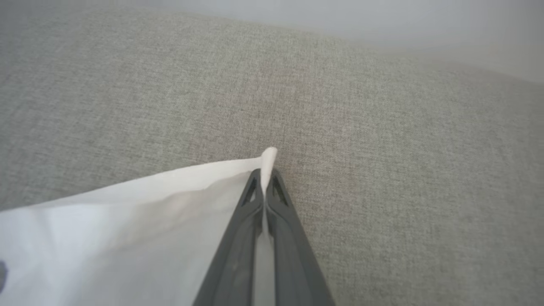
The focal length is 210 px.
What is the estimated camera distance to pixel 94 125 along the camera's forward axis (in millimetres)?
116

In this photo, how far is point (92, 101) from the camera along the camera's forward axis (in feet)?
0.411

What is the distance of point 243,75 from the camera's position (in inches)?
5.53

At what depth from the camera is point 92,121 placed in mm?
118

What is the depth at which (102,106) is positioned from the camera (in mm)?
124

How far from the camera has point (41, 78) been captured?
13.3 cm

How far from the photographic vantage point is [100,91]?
5.11 inches

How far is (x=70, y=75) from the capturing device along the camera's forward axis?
13.0 centimetres
